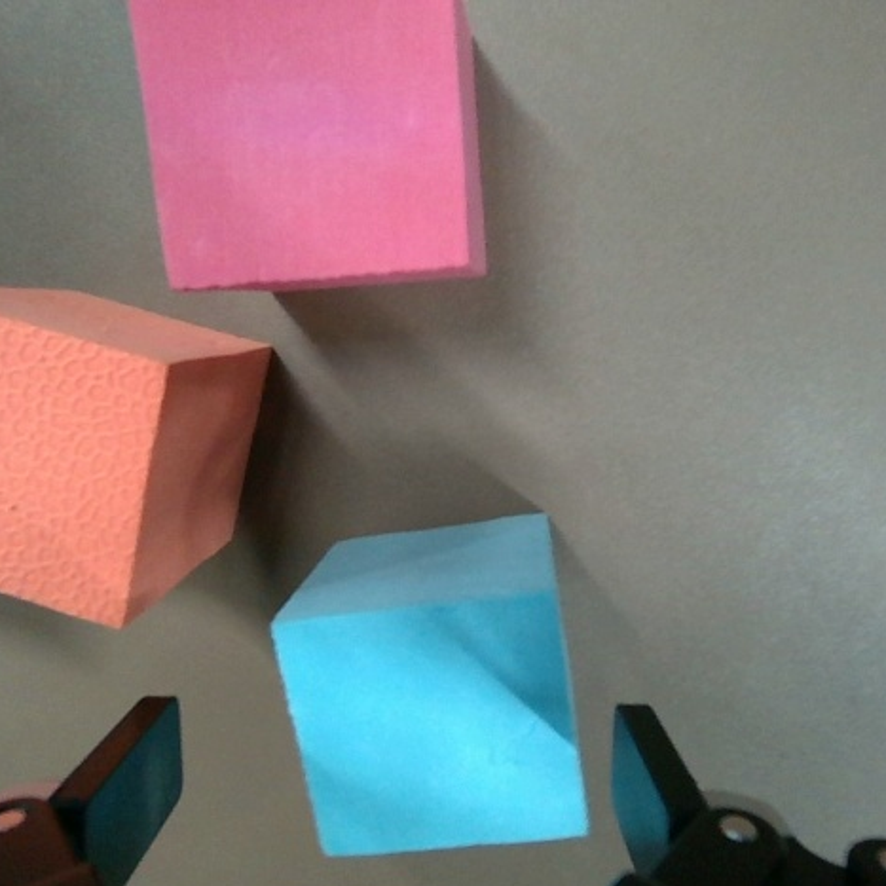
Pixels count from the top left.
The cube located at <69, 431> lies to the gripper's left.
Centering the tool tip on the light blue block located at <424, 663> calls for a sideways translation of 6 mm to the right.
